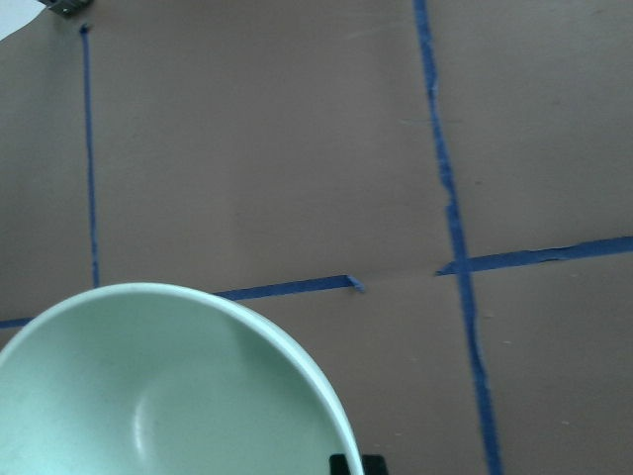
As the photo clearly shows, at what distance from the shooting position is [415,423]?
1.102 ft

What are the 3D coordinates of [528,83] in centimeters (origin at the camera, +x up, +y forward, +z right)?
(10.7, 32.0, 14.8)

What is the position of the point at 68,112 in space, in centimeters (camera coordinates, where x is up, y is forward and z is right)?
(15.2, 56.2, -30.7)

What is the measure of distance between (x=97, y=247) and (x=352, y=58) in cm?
34.8

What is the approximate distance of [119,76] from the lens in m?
0.52

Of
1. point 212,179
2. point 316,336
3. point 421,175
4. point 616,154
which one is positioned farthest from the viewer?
point 212,179

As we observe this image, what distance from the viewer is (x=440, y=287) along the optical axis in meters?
0.34

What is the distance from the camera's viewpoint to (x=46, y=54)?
595 millimetres

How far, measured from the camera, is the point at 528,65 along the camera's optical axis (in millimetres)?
321

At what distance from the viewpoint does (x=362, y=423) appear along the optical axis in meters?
0.35

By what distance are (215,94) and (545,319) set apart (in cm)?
35.4

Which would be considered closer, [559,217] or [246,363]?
[246,363]

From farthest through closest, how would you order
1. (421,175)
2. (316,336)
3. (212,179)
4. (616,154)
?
(212,179) → (316,336) → (421,175) → (616,154)

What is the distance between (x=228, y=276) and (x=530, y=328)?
0.26 metres

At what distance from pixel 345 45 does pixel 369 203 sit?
0.14 metres

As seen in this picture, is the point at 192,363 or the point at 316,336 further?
the point at 316,336

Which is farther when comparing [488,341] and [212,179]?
[212,179]

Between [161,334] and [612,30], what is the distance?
331 millimetres

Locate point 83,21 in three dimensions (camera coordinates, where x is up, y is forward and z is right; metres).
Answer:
(0.266, 0.564, -0.290)

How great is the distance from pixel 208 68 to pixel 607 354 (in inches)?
16.49

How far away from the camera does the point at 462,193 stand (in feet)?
1.10

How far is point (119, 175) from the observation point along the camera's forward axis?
0.51 metres

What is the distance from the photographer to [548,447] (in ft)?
0.97
